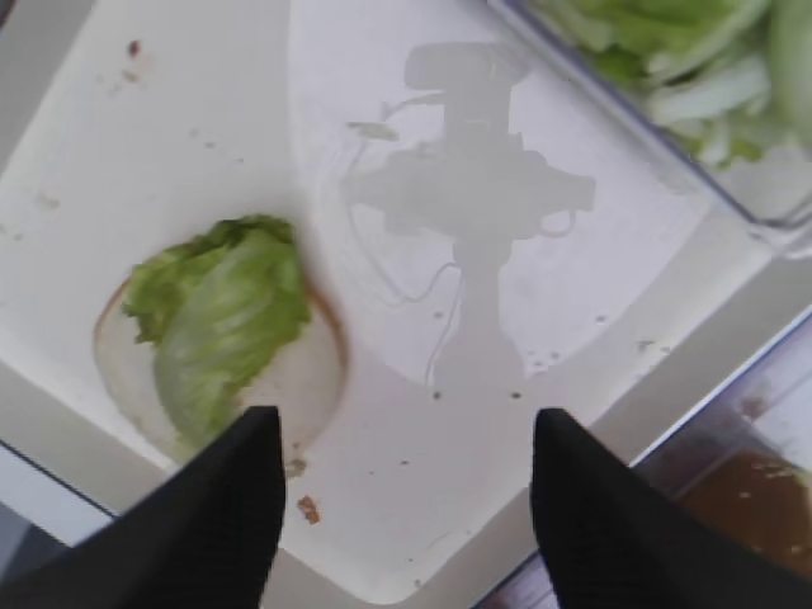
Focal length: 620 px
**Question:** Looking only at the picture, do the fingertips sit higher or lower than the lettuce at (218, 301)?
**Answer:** Lower

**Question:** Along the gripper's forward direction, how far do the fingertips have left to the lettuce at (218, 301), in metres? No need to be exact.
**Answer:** 0.09 metres

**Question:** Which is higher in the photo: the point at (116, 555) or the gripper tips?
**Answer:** The gripper tips

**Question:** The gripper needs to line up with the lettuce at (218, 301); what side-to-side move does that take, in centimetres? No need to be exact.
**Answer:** Left: 6 centimetres

